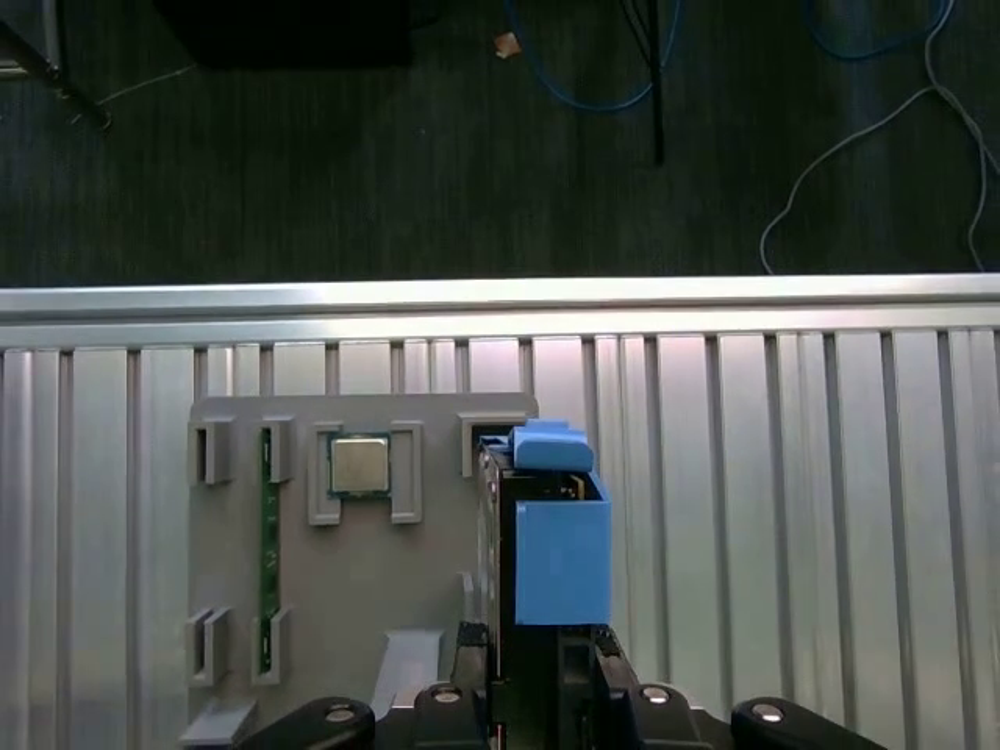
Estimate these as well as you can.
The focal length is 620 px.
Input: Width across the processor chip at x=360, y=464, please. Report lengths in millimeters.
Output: 32 millimeters
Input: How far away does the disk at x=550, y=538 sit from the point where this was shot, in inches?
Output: 5.0 inches
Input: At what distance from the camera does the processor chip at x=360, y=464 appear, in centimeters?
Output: 35.3 centimeters
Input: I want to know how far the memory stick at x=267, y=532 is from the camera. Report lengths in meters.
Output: 0.343 meters
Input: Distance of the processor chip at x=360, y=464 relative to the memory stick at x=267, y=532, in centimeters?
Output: 6.2 centimeters
